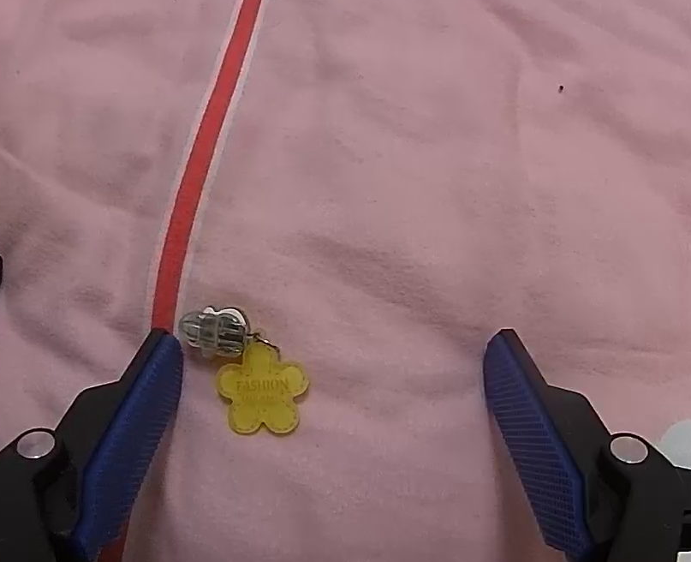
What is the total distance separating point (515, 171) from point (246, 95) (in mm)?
74

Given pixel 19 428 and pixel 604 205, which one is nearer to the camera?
pixel 19 428

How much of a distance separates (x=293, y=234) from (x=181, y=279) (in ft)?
0.091

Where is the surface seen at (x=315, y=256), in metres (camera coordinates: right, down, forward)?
(-0.007, -0.006, 0.120)

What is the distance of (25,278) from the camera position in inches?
4.50

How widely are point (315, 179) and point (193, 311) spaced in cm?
4.3

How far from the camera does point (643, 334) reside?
11.8 cm

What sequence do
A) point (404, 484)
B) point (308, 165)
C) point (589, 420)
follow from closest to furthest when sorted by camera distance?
point (589, 420) < point (404, 484) < point (308, 165)

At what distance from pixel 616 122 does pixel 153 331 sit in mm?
138

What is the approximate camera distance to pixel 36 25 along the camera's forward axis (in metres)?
0.137

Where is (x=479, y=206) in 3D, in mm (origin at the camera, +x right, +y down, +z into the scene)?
(33, -18, 126)

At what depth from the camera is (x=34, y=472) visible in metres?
0.067

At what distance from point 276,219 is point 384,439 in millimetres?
56

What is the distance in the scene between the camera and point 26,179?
0.121 meters

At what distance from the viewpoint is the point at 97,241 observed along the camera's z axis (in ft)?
0.387

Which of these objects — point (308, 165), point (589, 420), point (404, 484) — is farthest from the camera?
point (308, 165)

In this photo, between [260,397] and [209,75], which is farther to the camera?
[209,75]

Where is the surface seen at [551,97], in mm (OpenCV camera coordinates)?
(61, -52, 138)

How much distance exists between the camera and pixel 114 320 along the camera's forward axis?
0.370ft

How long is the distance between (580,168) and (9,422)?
0.524 feet

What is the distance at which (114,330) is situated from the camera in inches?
4.41

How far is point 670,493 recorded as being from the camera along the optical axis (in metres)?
0.066

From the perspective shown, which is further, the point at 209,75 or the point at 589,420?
the point at 209,75
